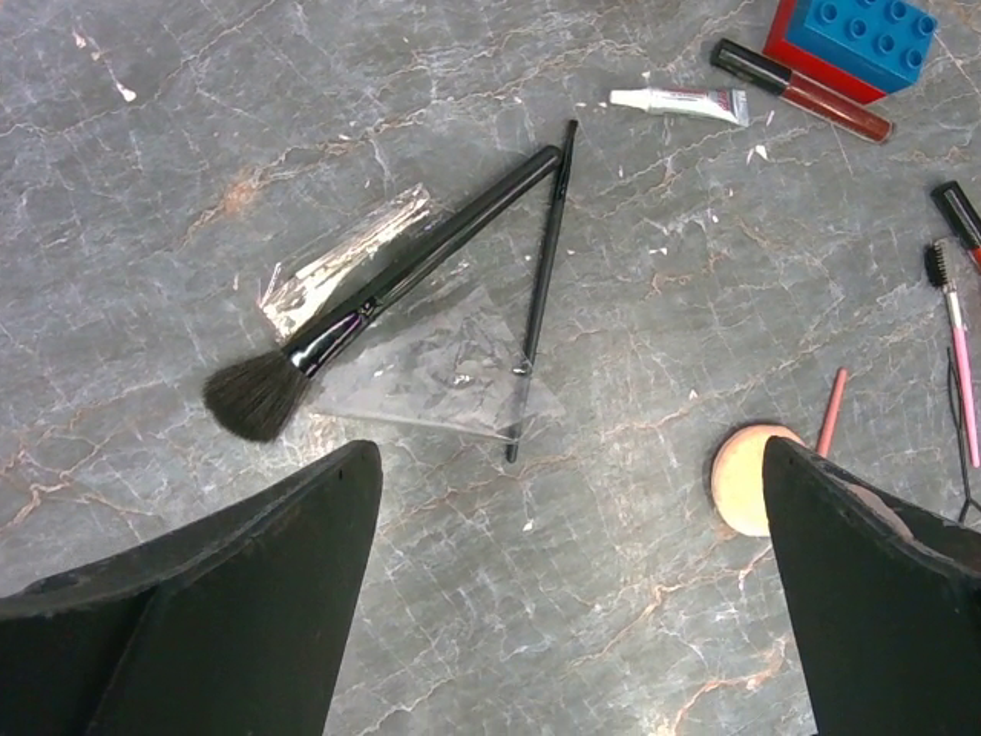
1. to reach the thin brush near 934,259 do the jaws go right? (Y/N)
Y
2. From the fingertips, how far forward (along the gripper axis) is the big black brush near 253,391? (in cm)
Approximately 9.0 centimeters.
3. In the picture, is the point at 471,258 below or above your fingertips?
The point at 471,258 appears above the fingertips in the picture.
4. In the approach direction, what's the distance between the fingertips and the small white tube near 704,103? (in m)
The small white tube near 704,103 is 0.218 meters ahead.
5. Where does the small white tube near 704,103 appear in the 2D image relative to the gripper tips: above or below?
In the 2D image, the small white tube near 704,103 is above the gripper tips.
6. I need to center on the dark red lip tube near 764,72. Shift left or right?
Right.
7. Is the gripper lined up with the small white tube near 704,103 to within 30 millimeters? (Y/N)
N
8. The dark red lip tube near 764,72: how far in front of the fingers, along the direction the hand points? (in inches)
I'd say 9.1 inches.
